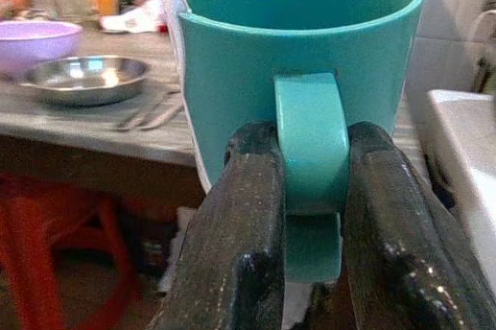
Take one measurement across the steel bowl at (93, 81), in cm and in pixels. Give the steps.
Actual span ≈ 15.1 cm
Opposite edges: (23, 81), (143, 81)
Span in pixels = 143 − 23 = 120 px
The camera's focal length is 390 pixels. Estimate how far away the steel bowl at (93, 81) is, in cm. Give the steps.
Distance = focal length × actual span ÷ span in pixels = 390 × 15.1 ÷ 120 = 49.1 cm
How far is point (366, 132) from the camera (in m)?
0.088
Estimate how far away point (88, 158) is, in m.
0.422
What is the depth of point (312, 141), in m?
0.081
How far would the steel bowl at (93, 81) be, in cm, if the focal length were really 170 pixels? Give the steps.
Distance = focal length × actual span ÷ span in pixels = 170 × 15.1 ÷ 120 = 21.4 cm
